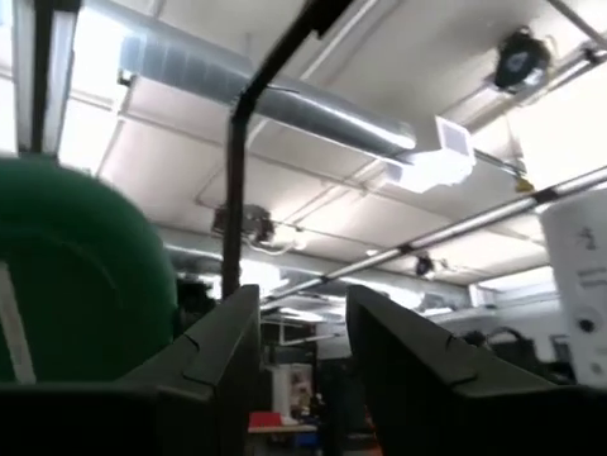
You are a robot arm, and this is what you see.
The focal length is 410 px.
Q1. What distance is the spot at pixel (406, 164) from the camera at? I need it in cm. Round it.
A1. 312 centimetres.

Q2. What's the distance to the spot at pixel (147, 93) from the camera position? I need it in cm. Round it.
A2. 278 centimetres.

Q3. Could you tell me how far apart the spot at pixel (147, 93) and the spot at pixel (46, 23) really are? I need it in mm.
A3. 1400 millimetres.

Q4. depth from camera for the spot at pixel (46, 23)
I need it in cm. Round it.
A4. 140 centimetres.

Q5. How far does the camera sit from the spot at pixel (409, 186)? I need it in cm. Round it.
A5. 343 centimetres.

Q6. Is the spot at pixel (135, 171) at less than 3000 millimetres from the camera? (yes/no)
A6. No.

